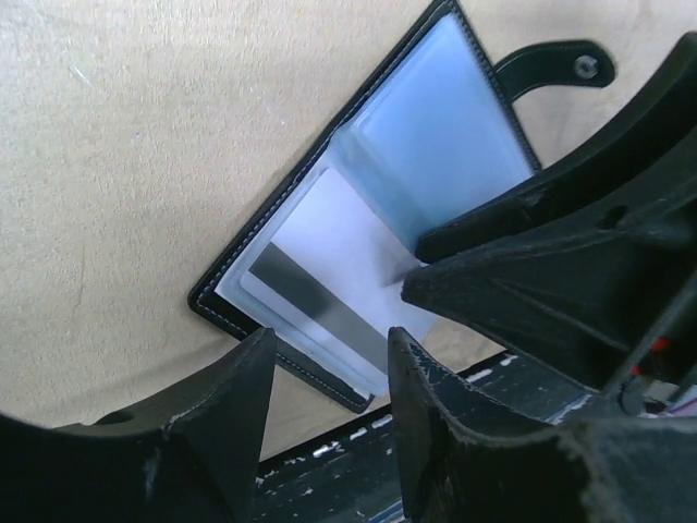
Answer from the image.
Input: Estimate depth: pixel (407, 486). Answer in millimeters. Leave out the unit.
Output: 93
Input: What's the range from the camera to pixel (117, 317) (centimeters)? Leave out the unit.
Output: 13.9
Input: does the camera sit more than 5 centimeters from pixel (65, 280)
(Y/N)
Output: Y
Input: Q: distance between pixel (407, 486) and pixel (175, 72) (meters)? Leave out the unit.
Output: 0.132
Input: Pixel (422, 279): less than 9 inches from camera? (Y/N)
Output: Y
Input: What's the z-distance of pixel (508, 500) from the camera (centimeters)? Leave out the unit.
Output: 4.5
